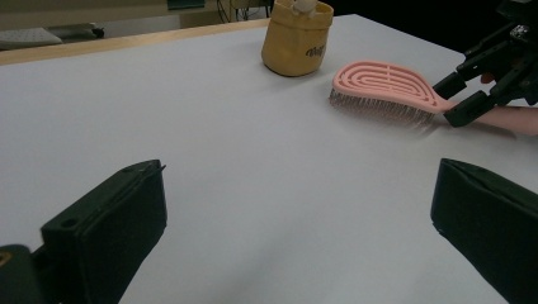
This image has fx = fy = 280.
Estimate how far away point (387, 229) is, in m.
0.19
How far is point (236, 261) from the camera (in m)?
0.16
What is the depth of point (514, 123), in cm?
28.4
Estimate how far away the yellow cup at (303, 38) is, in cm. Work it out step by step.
Real size: about 7.4 cm
Edges: (267, 30), (325, 44)
Size in the image = sqrt((325 - 267)^2 + (44 - 30)^2) = 60 px
Distance from the camera = focal length * real size / size in the image = 280 * 7.4 / 60 = 34.5 cm
